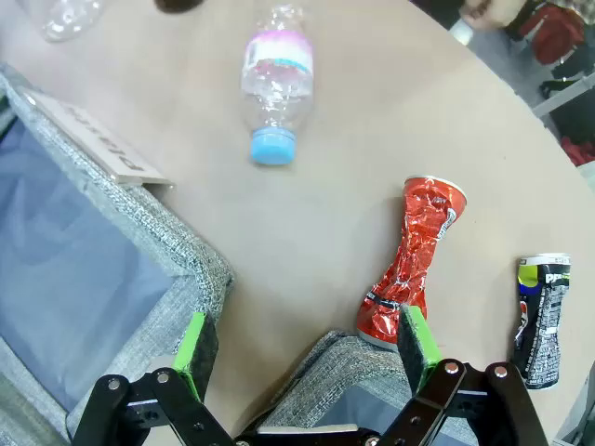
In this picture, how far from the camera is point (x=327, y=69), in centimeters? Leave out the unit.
28.1
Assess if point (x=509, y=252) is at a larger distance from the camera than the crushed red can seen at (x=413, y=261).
Yes.
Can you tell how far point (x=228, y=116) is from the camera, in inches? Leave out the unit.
10.4
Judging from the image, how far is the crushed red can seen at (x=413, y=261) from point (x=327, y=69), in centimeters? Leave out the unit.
18.5
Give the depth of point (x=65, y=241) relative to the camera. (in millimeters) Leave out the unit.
226
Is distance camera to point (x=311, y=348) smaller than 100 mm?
No.
